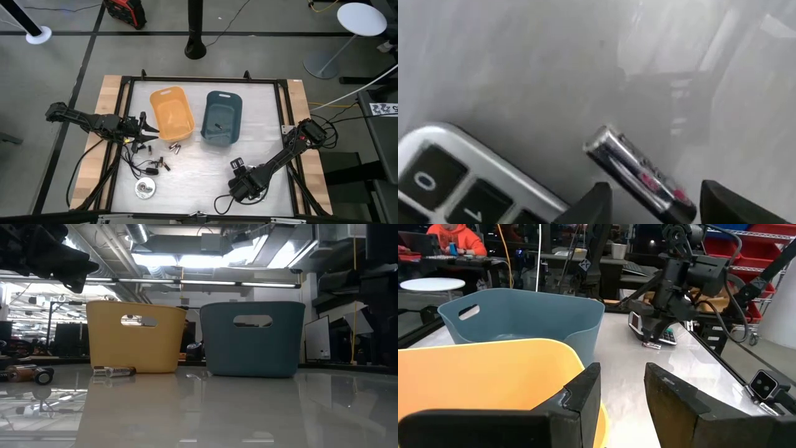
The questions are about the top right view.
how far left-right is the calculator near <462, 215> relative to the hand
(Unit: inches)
2.4 in left or so.

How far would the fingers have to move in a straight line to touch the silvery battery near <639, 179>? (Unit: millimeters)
12 mm, roughly.

